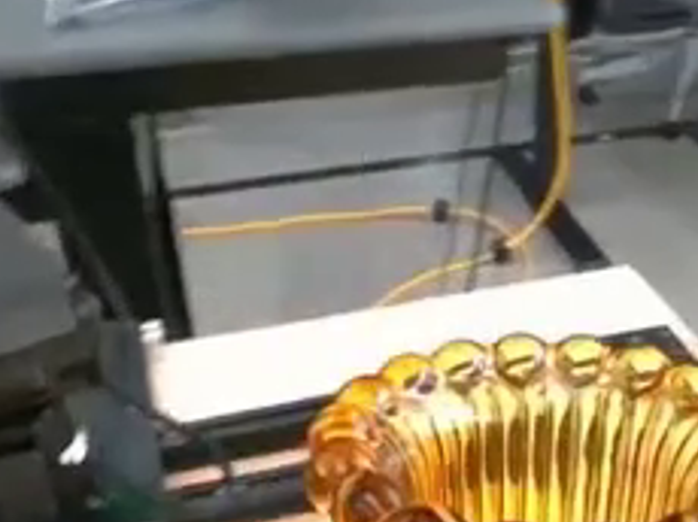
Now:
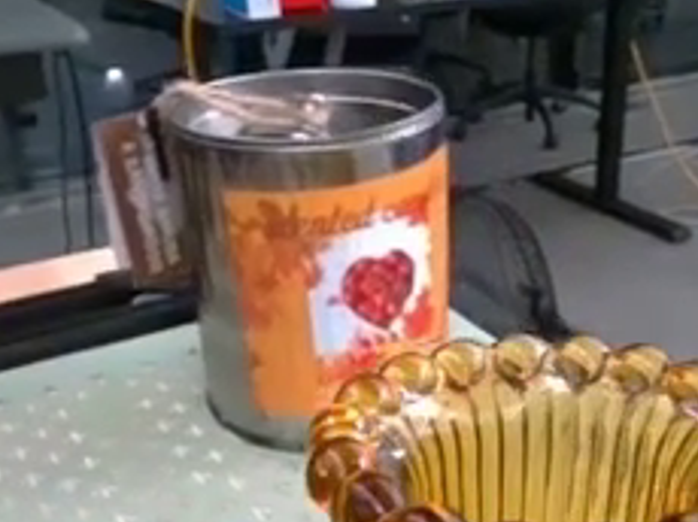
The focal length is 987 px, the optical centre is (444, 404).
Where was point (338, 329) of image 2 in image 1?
out of view
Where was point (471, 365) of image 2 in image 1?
moved
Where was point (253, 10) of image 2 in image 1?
out of view
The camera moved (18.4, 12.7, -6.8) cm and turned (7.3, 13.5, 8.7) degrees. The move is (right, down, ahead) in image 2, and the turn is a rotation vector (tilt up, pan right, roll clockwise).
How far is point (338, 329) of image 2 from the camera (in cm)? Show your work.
Match in image 1: out of view, so can't triangulate
Depth ≈ 26.2 cm
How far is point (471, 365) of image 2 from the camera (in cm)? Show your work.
Match in image 1: it moved, so can't triangulate
Depth ≈ 8.8 cm
